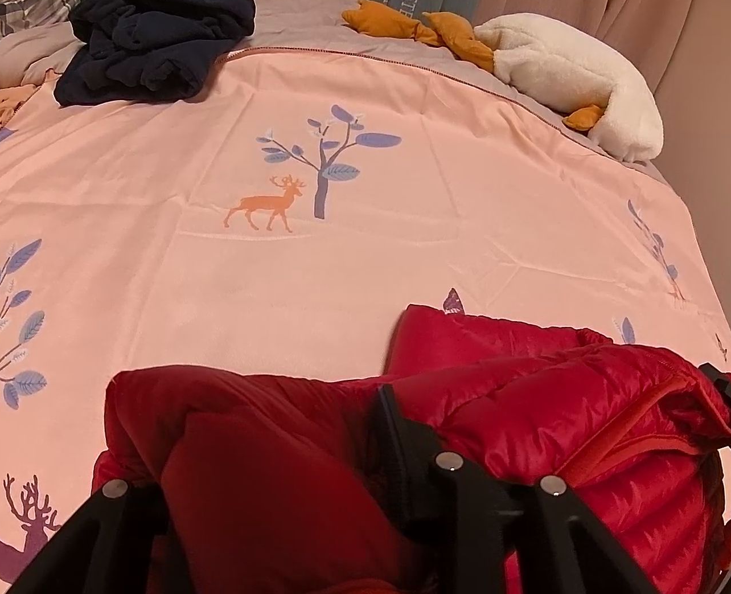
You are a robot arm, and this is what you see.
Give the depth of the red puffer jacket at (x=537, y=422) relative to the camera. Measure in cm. The range from the camera to the red puffer jacket at (x=537, y=422) is 10.0 cm.
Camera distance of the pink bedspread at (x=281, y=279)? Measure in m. The depth of the pink bedspread at (x=281, y=279) is 0.239 m.
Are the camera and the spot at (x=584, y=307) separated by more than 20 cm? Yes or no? yes
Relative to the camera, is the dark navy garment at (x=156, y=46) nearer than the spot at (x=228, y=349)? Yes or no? no
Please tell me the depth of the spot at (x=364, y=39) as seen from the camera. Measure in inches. The depth of the spot at (x=364, y=39) is 20.7 in.
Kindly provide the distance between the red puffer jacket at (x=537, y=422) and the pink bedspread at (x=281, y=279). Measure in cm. The segment joining the red puffer jacket at (x=537, y=422) and the pink bedspread at (x=281, y=279) has a length of 18.8 cm.
